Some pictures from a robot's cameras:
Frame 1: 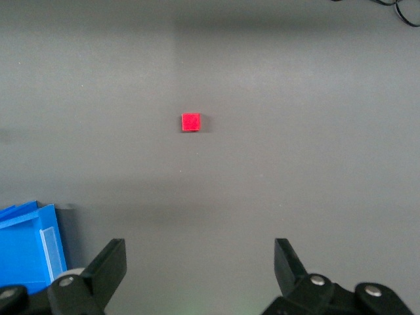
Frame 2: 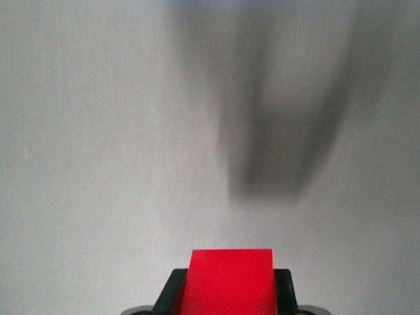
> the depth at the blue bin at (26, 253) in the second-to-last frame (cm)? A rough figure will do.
61 centimetres.
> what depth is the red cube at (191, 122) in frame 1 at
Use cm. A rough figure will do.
56 centimetres.
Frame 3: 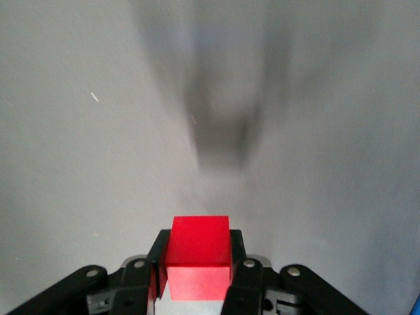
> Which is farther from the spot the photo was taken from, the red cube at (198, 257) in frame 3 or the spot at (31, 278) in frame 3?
The spot at (31, 278) in frame 3.
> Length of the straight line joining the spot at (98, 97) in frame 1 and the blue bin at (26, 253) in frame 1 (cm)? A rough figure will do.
42 centimetres.
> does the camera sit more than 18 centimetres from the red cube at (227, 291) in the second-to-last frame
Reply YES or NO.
NO.
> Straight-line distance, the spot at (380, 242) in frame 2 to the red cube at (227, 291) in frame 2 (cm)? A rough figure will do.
11 centimetres.
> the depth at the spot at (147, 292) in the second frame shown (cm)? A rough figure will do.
23 centimetres.
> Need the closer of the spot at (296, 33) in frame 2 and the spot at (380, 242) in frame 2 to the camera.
The spot at (296, 33) in frame 2.
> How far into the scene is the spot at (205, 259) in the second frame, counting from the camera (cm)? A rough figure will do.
15 centimetres.
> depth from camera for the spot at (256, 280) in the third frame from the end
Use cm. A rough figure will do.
64 centimetres.
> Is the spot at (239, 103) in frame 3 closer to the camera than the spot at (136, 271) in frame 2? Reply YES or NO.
YES.
